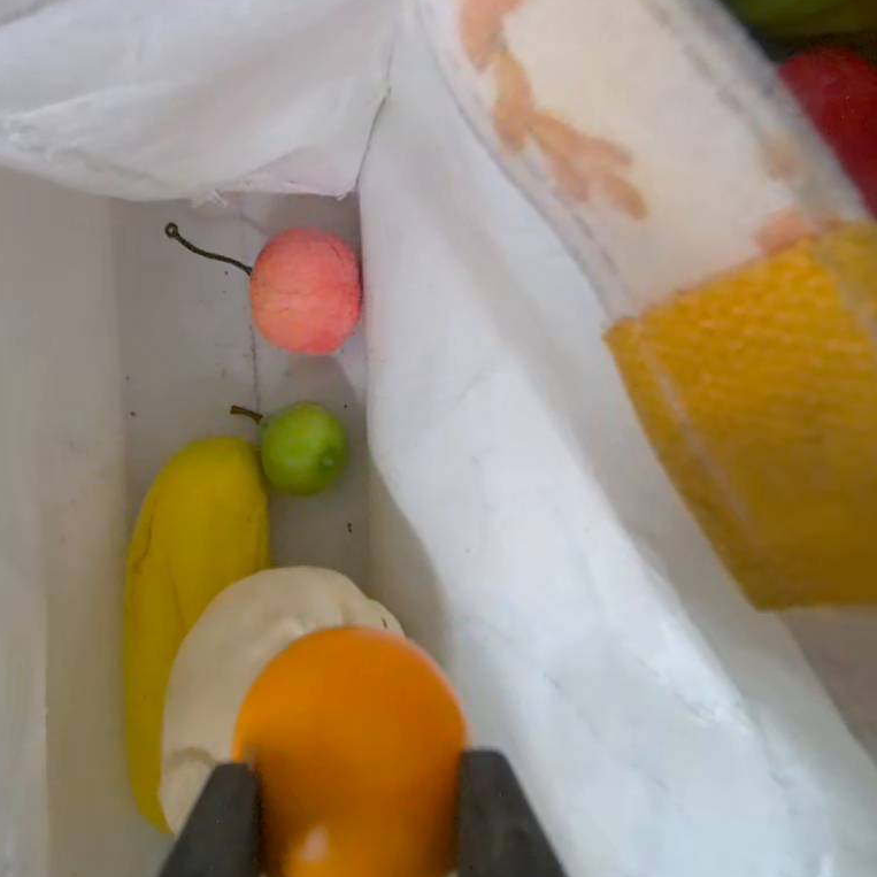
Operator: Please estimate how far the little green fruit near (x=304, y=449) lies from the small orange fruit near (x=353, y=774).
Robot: 6.7 inches
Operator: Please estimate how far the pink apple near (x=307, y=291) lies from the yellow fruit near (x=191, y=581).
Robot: 3.7 inches
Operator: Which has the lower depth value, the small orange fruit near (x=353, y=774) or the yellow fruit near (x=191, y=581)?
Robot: the small orange fruit
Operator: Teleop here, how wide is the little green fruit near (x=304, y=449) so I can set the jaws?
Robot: 1.2 inches
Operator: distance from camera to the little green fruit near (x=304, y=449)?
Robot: 10.1 inches
